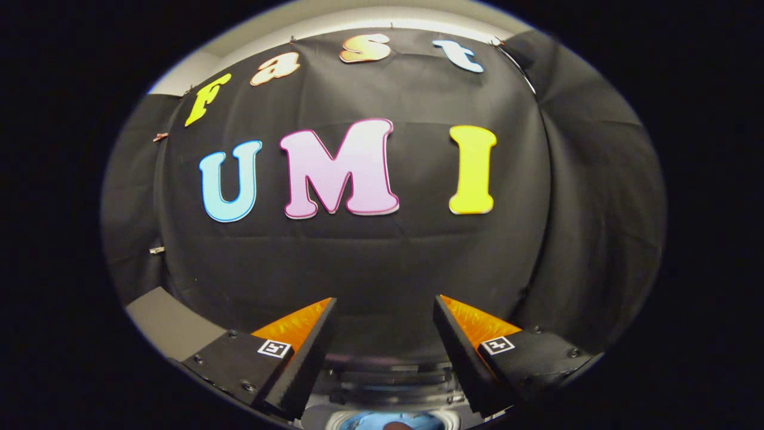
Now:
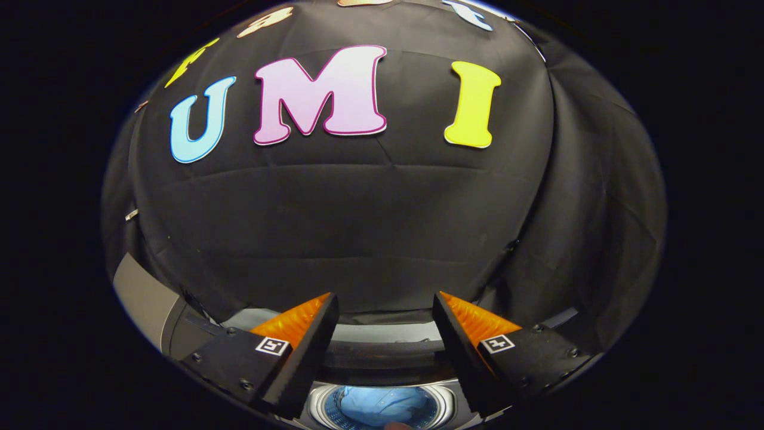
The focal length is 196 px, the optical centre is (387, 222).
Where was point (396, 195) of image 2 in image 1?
[412, 261]
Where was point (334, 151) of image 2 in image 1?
[356, 228]
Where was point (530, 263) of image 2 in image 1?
[542, 306]
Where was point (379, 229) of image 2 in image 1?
[399, 291]
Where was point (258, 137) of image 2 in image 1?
[289, 210]
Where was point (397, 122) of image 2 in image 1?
[408, 199]
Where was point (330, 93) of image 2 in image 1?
[349, 173]
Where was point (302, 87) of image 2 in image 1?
[324, 165]
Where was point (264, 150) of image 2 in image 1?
[295, 222]
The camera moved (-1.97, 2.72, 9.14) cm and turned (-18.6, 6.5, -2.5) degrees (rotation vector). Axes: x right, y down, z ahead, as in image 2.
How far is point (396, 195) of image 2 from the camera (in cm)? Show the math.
Match in image 1: (412, 261)
Lens distortion: small
Without the rotation = (412, 261) rotated by (18.6, -6.5, 2.5) degrees = (389, 197)
Shift in x = 389 − 396 = -7 px, too small to triangulate
Estimated depth ≈ 53.3 cm
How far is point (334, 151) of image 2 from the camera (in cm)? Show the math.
Match in image 1: (356, 228)
Lens distortion: too large to triangulate
Estimated depth ≈ 44.9 cm
